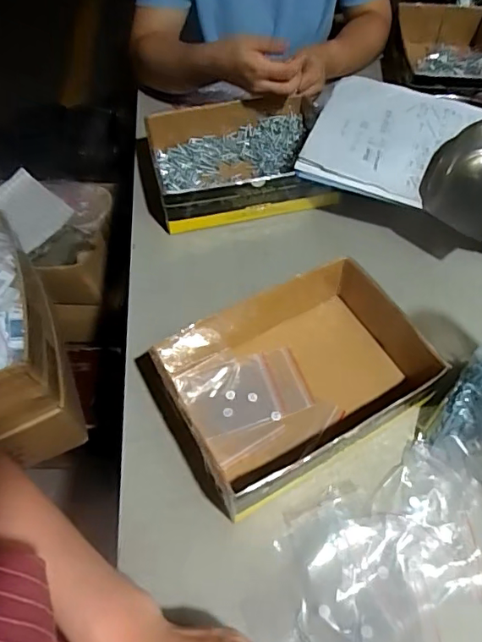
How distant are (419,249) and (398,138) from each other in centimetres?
15.5

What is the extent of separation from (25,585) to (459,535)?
368 millimetres

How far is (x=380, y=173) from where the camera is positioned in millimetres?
643

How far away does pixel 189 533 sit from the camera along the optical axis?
49.9 cm

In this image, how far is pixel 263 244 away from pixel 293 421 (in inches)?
10.08

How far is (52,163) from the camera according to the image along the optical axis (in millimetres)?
1252

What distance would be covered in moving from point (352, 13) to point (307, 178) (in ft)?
1.516

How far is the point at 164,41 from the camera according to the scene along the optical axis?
0.803m

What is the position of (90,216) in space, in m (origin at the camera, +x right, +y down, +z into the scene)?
(-0.294, -0.206, 1.023)

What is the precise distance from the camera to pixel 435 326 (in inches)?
24.21

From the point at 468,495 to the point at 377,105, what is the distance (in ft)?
1.688

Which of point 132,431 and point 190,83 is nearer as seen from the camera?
point 132,431

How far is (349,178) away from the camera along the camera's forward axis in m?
0.639

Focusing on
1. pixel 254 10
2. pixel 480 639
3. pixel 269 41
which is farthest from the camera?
pixel 254 10

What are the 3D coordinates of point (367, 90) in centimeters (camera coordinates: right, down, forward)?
(18.2, -33.1, 72.0)

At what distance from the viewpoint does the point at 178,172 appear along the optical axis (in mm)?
735

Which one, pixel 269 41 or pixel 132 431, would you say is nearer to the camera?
pixel 132 431

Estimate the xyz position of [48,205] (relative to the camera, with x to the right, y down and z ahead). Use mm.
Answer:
(-378, -230, 1035)

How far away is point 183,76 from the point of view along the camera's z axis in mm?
776

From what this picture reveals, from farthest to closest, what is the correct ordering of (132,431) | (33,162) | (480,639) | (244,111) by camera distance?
(33,162) → (244,111) → (132,431) → (480,639)

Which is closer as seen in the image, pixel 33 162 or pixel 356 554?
pixel 356 554

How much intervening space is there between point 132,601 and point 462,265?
0.542m

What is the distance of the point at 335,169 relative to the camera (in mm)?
638
